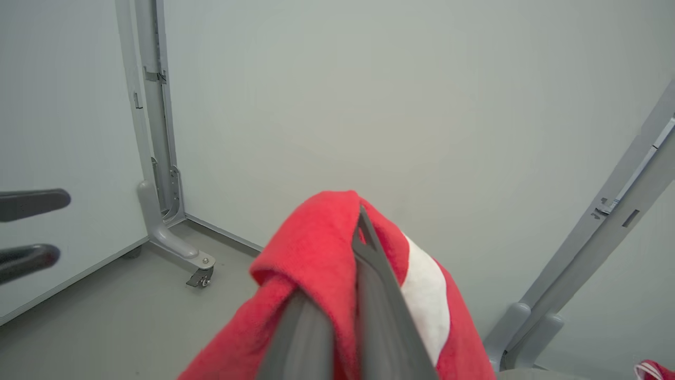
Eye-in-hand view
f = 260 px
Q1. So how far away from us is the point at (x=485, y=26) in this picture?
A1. 379 mm.

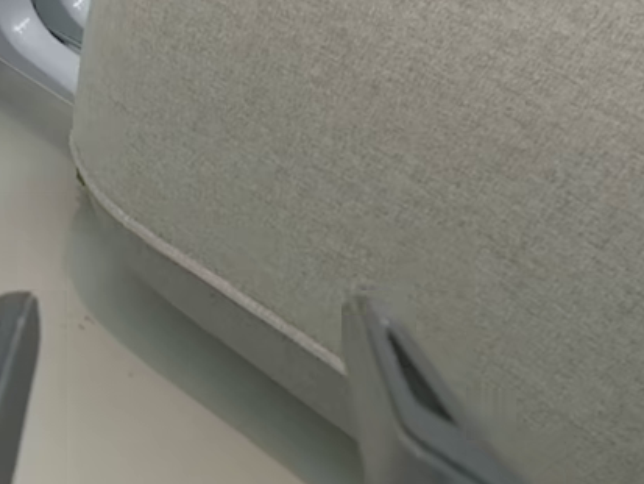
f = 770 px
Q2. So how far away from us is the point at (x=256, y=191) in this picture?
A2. 346 mm.

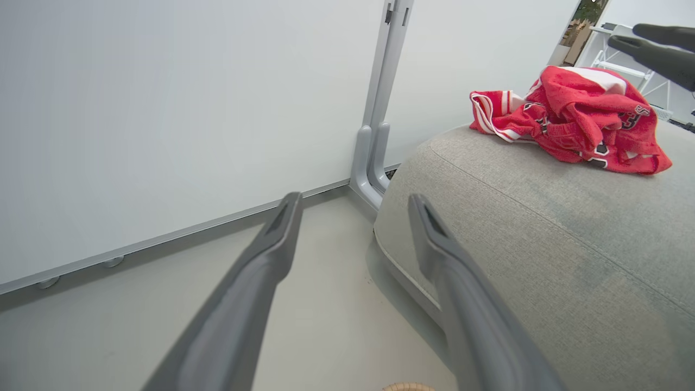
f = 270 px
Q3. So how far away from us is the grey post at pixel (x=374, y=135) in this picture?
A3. 681 mm.

